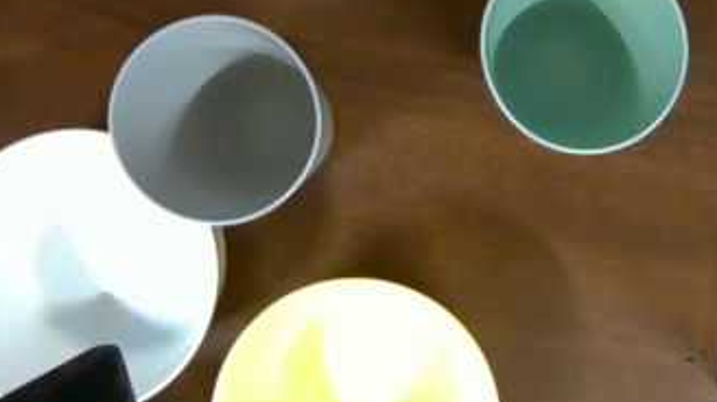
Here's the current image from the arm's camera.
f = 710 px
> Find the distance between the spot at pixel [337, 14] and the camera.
13.5 inches
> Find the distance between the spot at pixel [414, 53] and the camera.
13.3 inches
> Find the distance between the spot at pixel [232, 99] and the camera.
13.6 inches
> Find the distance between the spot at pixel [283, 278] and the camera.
14.0 inches
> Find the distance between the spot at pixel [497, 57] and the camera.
12.3 inches
